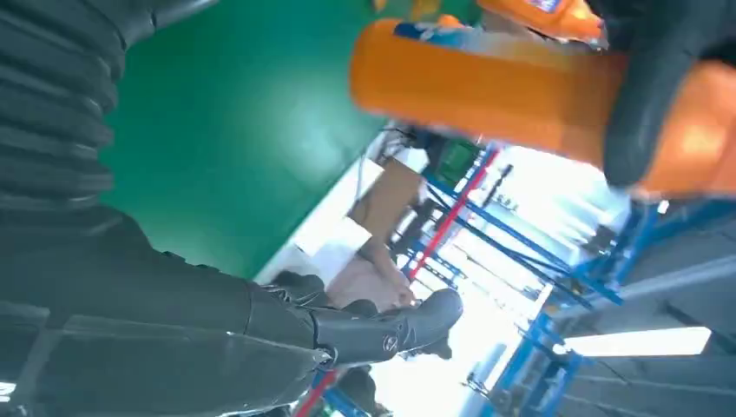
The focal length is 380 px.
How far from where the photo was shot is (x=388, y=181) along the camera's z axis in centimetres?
103.5

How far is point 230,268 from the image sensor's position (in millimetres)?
656

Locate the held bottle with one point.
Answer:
(521, 96)
